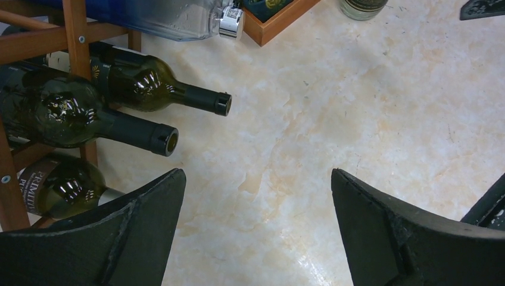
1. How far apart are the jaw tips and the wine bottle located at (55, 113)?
0.206m in a straight line.
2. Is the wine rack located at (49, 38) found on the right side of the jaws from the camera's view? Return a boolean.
false
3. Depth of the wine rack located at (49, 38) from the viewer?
0.244m or so.
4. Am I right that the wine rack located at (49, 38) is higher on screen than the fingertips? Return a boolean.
True.
